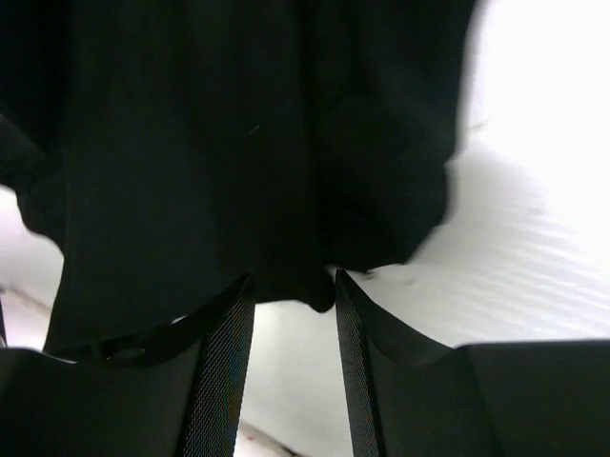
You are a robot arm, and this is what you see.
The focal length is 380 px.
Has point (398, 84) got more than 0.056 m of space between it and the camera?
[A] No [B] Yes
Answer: [B]
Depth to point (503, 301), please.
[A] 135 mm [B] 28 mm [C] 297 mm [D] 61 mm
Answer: [A]
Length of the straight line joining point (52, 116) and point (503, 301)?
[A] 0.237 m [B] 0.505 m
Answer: [A]
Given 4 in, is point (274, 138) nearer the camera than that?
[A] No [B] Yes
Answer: [A]
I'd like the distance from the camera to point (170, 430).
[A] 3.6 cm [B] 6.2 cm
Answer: [B]
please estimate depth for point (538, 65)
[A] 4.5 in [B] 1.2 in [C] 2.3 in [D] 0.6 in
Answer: [A]
